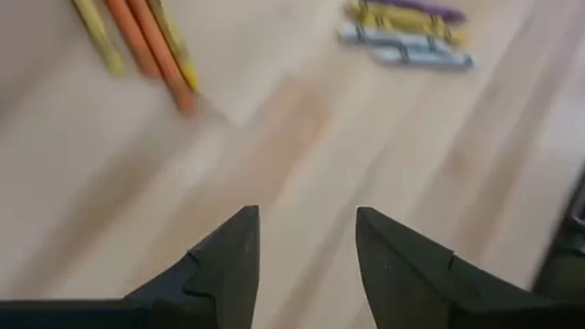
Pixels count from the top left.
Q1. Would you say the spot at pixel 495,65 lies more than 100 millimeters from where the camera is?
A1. Yes

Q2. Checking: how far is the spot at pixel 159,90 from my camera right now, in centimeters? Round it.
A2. Close to 20 centimeters.

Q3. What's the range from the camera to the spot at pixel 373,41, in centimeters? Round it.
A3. The depth is 25 centimeters.

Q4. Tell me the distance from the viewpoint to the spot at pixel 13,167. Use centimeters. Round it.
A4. About 17 centimeters.

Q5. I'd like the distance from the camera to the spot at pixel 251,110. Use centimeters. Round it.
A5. Depth: 22 centimeters.

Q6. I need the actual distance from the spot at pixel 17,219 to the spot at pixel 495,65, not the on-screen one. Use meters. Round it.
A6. Approximately 0.34 meters.

